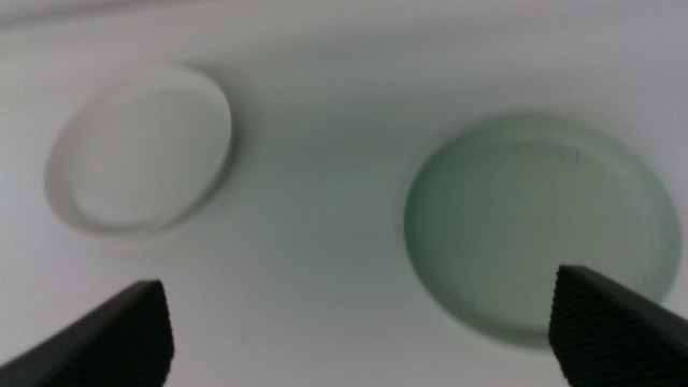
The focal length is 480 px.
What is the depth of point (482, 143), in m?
0.411
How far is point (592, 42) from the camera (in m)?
0.426
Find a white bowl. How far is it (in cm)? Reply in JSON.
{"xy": [139, 147], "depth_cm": 47.3}
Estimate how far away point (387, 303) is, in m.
0.364
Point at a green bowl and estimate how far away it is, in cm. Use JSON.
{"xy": [543, 221], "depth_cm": 37.1}
